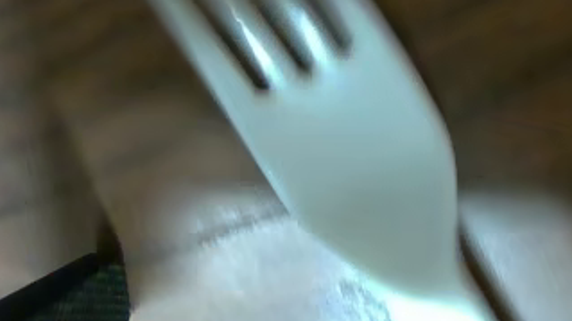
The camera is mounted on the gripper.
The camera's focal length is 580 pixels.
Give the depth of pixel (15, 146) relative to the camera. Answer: 3.7 inches
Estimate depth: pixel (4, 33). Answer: 3.4 inches
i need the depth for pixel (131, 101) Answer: 3.5 inches
